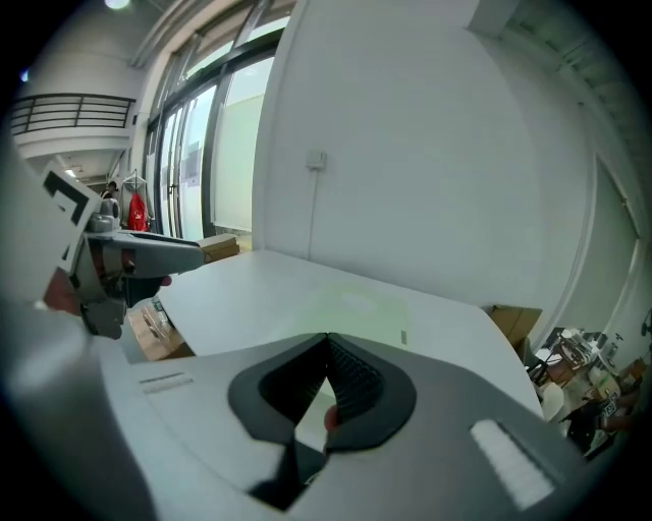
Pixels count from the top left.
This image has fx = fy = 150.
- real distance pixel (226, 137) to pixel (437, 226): 74.1 in
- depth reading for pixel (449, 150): 19.2 in
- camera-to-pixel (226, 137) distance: 43.5 in
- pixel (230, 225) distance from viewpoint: 54.2 in
